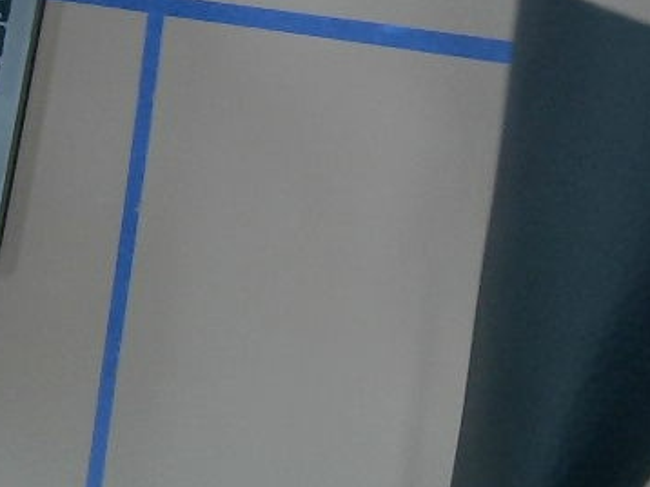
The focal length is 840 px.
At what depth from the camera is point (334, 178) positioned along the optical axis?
1.316 feet

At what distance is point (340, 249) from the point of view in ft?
1.322

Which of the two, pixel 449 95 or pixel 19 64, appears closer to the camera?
pixel 449 95

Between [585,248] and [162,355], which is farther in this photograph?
[162,355]

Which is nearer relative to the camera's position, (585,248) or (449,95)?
(585,248)

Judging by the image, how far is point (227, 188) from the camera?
424mm

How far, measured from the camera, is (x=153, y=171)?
17.32 inches

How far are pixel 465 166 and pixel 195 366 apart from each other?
175 mm

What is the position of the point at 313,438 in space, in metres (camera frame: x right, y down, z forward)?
(-0.006, 0.096, 0.417)

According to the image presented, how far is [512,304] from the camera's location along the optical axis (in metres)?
0.129

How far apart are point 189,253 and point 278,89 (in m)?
0.096

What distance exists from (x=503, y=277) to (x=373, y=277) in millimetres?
267

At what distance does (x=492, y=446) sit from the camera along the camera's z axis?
0.135m

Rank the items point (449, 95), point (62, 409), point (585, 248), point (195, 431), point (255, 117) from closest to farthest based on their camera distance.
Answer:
point (585, 248)
point (449, 95)
point (255, 117)
point (195, 431)
point (62, 409)

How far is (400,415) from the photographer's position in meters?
0.398

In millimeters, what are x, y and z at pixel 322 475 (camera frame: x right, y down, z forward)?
(-1, 114, 417)

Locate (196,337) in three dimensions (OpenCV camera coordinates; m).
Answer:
(-0.065, 0.048, 0.438)

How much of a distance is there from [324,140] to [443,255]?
8.0cm

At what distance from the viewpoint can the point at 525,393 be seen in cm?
12.8

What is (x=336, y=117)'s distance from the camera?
0.398m

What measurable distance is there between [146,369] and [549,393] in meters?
0.354

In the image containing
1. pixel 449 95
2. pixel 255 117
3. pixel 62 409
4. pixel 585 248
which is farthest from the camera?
pixel 62 409

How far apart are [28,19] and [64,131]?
0.060 meters
